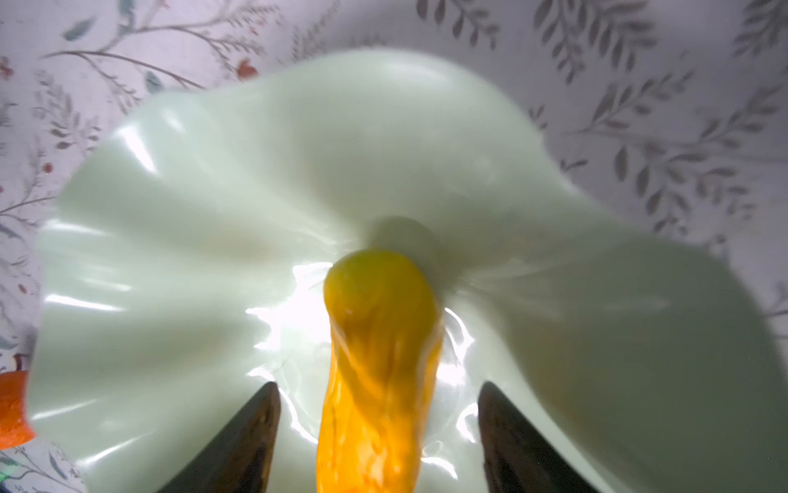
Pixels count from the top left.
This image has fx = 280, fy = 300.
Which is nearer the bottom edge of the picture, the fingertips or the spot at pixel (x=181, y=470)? the spot at pixel (x=181, y=470)
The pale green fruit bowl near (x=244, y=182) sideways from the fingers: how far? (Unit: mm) 40 mm left
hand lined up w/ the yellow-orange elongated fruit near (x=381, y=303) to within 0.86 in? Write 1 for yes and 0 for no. 0
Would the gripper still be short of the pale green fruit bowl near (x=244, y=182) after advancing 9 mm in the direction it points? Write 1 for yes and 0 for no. 1
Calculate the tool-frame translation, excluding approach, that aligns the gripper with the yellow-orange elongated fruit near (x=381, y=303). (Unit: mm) 2 mm right and 33 mm up
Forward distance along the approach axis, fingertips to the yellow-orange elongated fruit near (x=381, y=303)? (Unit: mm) about 6 mm
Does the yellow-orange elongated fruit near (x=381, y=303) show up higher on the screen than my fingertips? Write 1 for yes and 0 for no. 1
